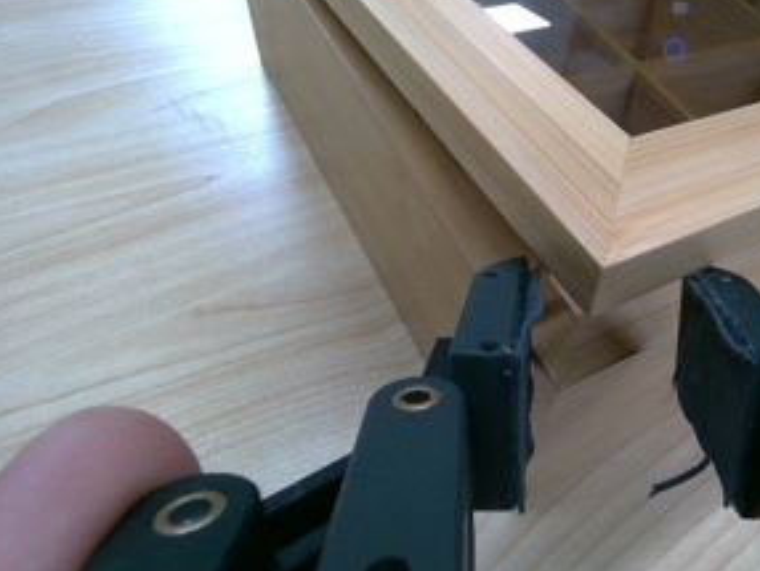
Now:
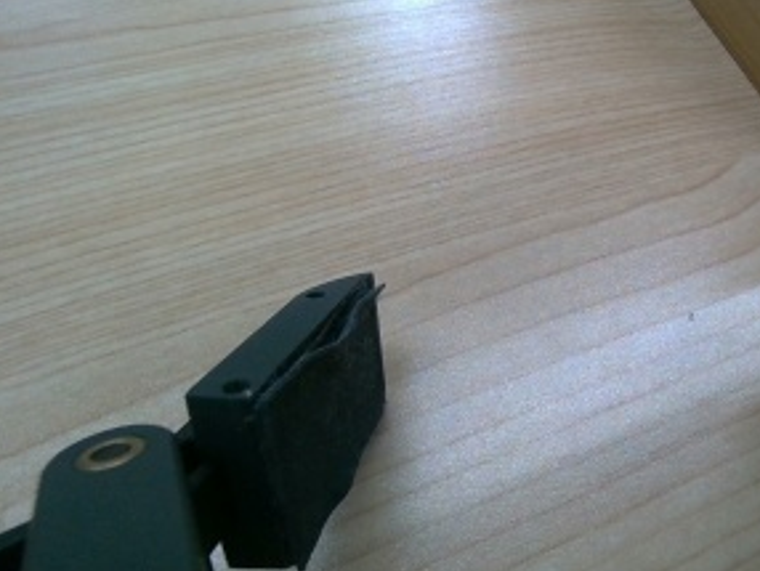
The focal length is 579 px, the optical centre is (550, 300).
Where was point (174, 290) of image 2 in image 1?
out of view
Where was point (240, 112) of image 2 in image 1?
out of view
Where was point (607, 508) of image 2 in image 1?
out of view
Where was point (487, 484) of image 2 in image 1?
out of view
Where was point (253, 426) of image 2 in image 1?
on the gripper
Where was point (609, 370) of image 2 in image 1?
out of view
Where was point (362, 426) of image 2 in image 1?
on the gripper
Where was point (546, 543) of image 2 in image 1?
out of view
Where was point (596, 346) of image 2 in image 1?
out of view
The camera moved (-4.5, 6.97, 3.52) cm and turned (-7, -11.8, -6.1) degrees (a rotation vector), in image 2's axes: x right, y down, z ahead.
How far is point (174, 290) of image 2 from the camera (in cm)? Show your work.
In image 1: out of view, so can't triangulate
Depth by eye: about 11.0 cm
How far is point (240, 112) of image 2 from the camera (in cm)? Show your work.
In image 1: out of view, so can't triangulate
Depth by eye: about 13.1 cm
